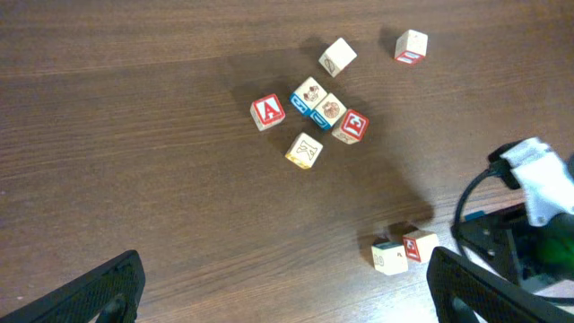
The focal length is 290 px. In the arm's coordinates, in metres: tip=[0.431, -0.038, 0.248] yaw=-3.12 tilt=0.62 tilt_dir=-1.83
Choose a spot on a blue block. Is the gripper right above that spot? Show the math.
Blue block: pixel (303, 109)
Where the gripper would land: (243, 219)
Offset right in the image ≈ 0.069 m
Offset up in the image ≈ 0.137 m
Image right, in the arm's axes = (cos(yaw), sin(yaw)) = (cos(-3.12), sin(-3.12)) = (-1.000, -0.022)
Image up, in the arm's axes = (-sin(yaw), cos(yaw)) = (0.022, -1.000)
Move = offset right × image right + offset up × image up = 0.069 × (-1.000, -0.022) + 0.137 × (0.022, -1.000) = (-0.066, -0.139) m
Goal = tip + move = (0.431, -0.038) + (-0.066, -0.139) = (0.365, -0.177) m
Distance to move = √((-0.066)² + (-0.139)²) = 0.154 m
Lined up (within 0.02 m)? 0.154 ≥ 0.02, so no
